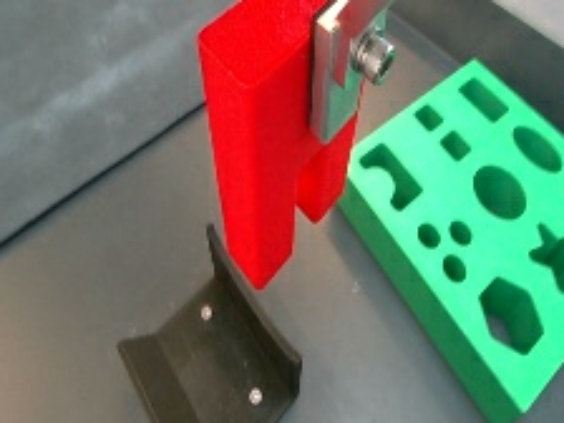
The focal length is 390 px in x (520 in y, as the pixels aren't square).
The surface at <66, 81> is 2.5in above the tabletop.
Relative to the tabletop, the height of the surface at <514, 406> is 1.8in.
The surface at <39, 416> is 0.0in above the tabletop.
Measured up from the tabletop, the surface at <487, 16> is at 2.2in.
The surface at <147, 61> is 1.9in above the tabletop.
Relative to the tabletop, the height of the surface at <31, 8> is 4.3in.
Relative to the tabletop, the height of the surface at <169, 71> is 1.4in.
